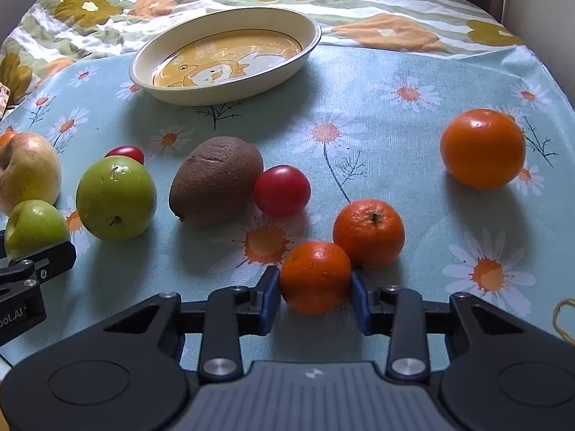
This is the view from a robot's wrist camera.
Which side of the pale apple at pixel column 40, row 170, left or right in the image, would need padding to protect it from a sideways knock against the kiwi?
right
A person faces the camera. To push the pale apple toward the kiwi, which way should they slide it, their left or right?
left
